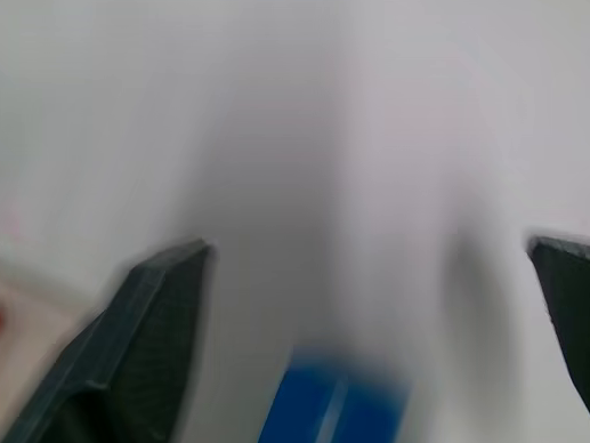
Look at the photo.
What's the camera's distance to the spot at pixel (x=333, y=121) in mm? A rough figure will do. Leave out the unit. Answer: 161
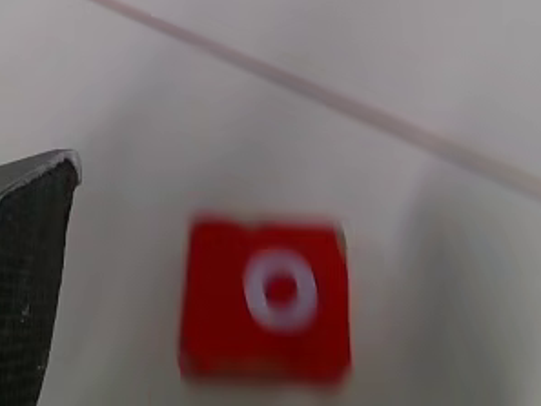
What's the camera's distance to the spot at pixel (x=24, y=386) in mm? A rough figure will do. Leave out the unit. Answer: 80
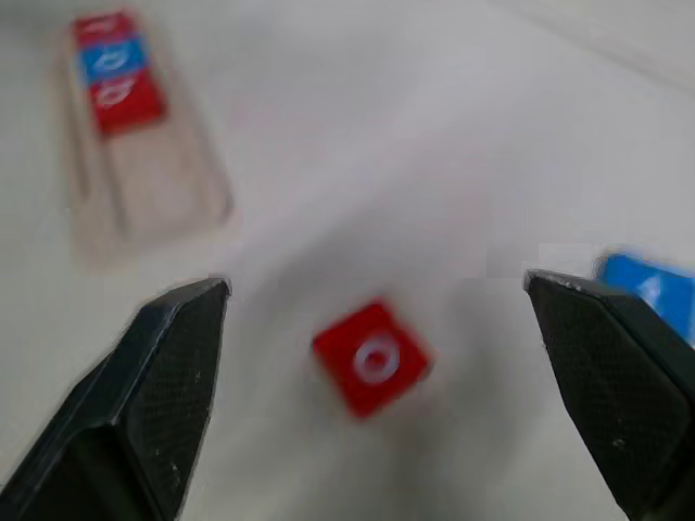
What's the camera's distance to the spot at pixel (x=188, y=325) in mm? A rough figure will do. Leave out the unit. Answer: 77
